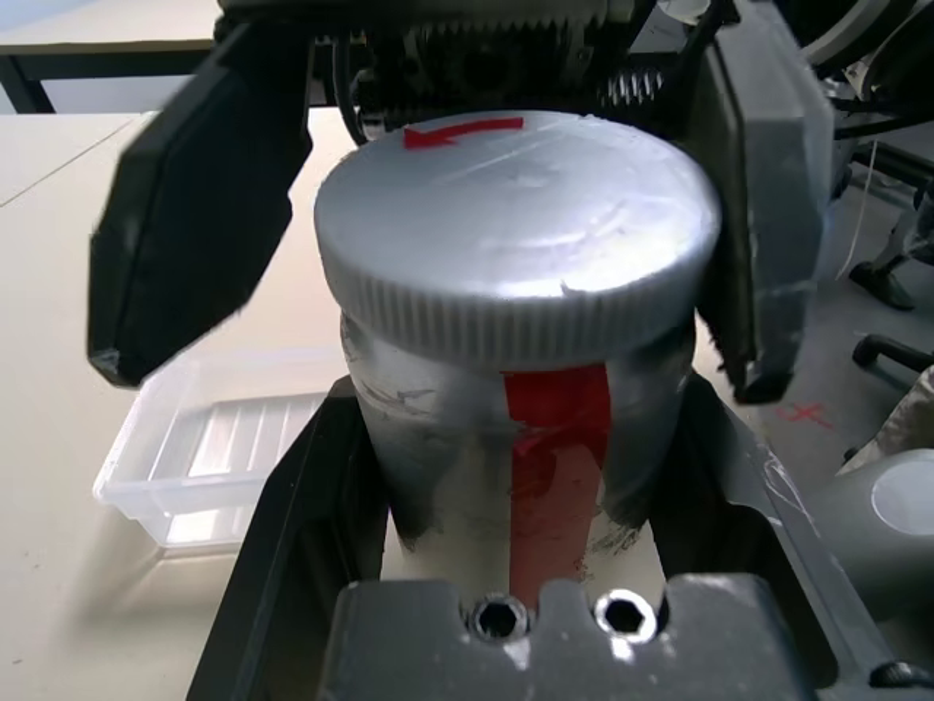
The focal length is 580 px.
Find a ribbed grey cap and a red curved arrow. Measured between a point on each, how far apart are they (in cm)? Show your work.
Ribbed grey cap: pixel (543, 244), depth ~ 7.4 cm
Red curved arrow: pixel (442, 138), depth ~ 9.7 cm
Gap across the image ~ 2.6 cm
Depth gap = 9.7 - 7.4 = 2.3 cm
Total distance = sqrt(gap across the image**2 + depth gap**2) = sqrt(2.6**2 + 2.3**2) = 3.5 cm
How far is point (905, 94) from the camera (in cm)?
23.6
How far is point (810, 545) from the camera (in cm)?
7.8
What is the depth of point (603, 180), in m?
0.086
